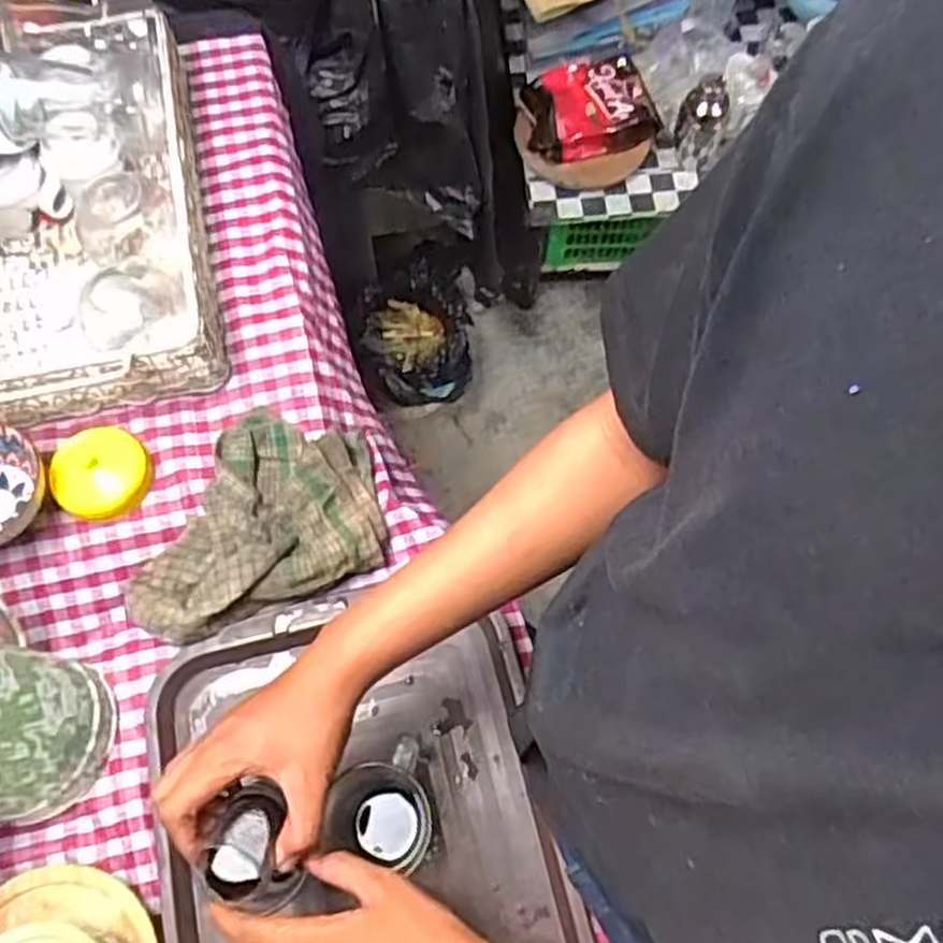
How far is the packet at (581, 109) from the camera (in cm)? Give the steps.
Edges: (529, 148), (660, 119)
Physical size ≈ 21.0 cm
Apparent size = sqrt((660 - 529)^2 + (148 - 119)^2) = 134 px
Focal length ≈ 840 px
Distance = focal length * physical size / apparent size = 840 * 21.0 / 134 = 131.6 cm
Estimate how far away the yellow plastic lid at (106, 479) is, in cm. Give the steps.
Edges: (47, 473), (153, 473)
Physical size ≈ 9.1 cm
Apparent size = 153 - 47 = 106 px
Distance = focal length * physical size / apparent size = 840 * 9.1 / 106 = 72.1 cm
